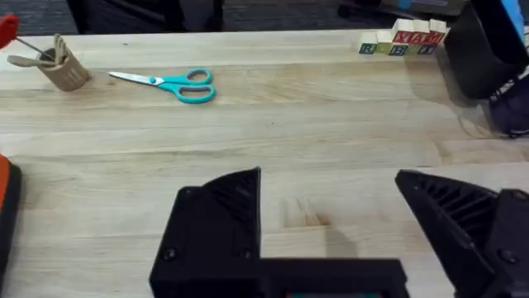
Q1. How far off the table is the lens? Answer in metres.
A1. 0.473 m.

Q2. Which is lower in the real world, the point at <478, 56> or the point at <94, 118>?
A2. The point at <94, 118>.

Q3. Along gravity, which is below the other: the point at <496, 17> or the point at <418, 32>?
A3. The point at <418, 32>.

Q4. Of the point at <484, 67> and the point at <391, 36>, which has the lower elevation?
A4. The point at <391, 36>.

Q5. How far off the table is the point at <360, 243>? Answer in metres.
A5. 0.000 m.

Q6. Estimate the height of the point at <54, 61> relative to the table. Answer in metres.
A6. 0.053 m.

